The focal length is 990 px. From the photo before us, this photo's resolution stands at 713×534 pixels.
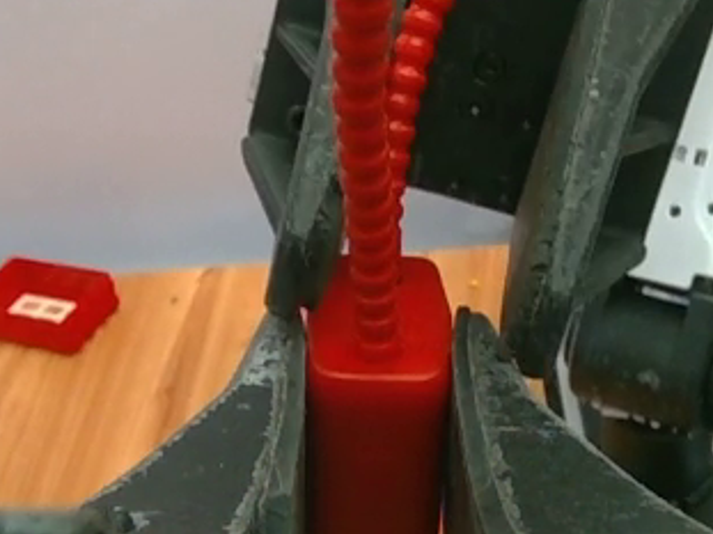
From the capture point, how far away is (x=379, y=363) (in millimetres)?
118

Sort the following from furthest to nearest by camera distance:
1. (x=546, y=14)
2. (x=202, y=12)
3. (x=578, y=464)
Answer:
(x=202, y=12) > (x=546, y=14) > (x=578, y=464)

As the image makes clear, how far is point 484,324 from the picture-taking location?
0.141m

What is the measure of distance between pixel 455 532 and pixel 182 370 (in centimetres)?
62.5

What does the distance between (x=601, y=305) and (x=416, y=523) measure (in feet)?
1.274

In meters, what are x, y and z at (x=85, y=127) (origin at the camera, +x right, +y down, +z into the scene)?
(-0.222, -0.116, 0.820)

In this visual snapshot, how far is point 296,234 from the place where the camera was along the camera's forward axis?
12.8 centimetres

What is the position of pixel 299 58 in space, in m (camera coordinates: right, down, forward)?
(-0.010, -0.037, 0.175)

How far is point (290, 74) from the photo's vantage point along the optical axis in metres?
0.182

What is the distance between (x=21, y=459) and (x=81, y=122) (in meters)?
0.289

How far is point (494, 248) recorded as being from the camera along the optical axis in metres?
0.795

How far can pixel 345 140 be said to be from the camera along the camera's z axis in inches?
3.77

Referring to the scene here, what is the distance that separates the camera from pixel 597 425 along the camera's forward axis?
1.820 ft

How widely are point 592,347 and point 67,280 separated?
45.8 centimetres

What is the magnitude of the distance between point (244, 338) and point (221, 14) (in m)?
0.248

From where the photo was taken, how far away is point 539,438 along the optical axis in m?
0.099

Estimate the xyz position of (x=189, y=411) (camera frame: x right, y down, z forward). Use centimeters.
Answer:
(-11.3, 9.7, 68.3)

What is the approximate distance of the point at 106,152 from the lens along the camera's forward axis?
833 millimetres

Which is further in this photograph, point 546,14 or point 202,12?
point 202,12

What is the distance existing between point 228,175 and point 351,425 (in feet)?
2.428

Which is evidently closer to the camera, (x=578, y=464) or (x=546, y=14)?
(x=578, y=464)

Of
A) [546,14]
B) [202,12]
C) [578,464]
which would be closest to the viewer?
[578,464]
